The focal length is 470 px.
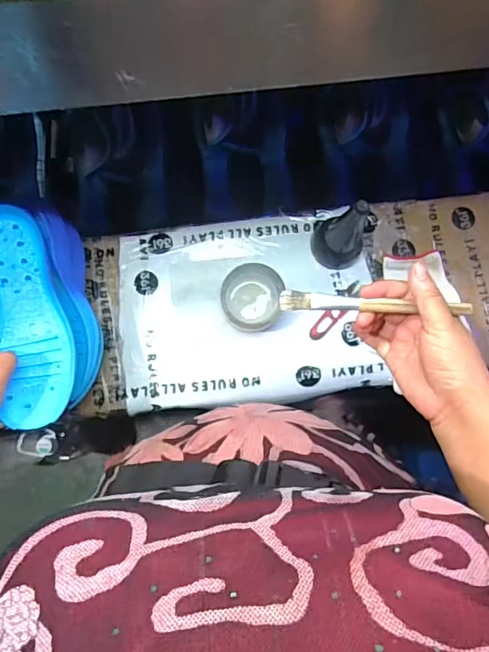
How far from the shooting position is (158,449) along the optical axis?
38.6cm

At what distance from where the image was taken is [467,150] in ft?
2.417

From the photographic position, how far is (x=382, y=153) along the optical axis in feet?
2.498

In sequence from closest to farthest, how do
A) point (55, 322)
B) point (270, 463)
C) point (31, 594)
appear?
point (31, 594) → point (270, 463) → point (55, 322)

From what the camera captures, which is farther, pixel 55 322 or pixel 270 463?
pixel 55 322

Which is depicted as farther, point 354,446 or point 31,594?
point 354,446

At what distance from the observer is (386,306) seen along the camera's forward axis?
1.288ft

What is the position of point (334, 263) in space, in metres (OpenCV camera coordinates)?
(0.126, -0.088, 0.661)

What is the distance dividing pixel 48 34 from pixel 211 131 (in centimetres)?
24.5

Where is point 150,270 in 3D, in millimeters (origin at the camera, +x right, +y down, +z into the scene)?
(-129, -76, 651)

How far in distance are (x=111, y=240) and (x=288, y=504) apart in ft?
1.682

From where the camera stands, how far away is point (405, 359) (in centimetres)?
42.0

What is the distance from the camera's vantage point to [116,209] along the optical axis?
0.739 m

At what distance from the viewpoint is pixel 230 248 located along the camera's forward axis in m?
0.658

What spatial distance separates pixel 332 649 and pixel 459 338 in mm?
258

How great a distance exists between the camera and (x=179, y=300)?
647mm

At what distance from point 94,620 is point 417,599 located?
0.427 feet

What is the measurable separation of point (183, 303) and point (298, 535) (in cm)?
45.6

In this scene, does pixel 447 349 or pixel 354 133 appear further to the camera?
pixel 354 133

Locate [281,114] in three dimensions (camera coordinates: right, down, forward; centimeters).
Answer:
(5.6, -32.1, 71.6)

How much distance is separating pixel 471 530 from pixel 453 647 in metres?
0.068

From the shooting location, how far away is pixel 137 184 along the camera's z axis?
2.411ft

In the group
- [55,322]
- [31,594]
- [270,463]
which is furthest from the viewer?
[55,322]
